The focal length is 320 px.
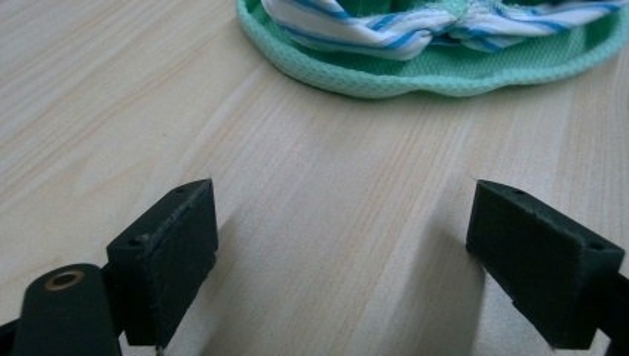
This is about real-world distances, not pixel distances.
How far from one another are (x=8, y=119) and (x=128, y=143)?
5.1 centimetres

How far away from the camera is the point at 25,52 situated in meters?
0.144

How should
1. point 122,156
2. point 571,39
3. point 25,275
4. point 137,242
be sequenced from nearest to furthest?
point 137,242 → point 25,275 → point 122,156 → point 571,39

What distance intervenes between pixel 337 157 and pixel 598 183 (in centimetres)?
9.4

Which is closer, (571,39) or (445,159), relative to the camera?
(445,159)

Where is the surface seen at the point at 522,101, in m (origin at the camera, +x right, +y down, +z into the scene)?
(0.086, -0.032, 0.132)

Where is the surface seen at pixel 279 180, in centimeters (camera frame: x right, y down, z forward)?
(-1.2, 0.1, 11.4)

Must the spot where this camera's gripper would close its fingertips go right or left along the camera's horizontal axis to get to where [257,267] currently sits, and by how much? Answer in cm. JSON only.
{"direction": "left", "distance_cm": 2.7}

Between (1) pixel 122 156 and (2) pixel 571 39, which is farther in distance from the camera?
(2) pixel 571 39

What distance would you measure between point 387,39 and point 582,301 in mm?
101

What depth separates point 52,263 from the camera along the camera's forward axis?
3.94 inches

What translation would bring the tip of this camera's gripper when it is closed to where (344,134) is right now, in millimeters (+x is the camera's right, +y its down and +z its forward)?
(2, -24, 10)

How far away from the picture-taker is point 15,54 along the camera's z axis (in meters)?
0.143

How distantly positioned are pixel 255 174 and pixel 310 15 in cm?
6.4

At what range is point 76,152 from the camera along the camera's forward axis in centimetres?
11.9

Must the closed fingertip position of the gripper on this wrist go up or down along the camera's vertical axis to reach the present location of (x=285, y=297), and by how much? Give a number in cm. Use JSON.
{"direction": "down", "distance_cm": 2.8}

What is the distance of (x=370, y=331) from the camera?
9.2 cm

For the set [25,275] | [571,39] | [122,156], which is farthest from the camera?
[571,39]

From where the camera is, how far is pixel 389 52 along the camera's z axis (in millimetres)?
126

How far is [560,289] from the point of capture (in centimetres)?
6.3

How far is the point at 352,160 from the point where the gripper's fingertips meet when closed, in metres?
0.015

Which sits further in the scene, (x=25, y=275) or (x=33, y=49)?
(x=33, y=49)

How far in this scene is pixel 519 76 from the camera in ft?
0.422

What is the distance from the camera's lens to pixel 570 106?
0.430 feet

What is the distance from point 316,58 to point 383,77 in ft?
0.101

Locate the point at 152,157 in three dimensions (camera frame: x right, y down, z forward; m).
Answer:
(-0.060, -0.007, 0.118)

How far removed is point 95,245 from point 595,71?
0.209 meters
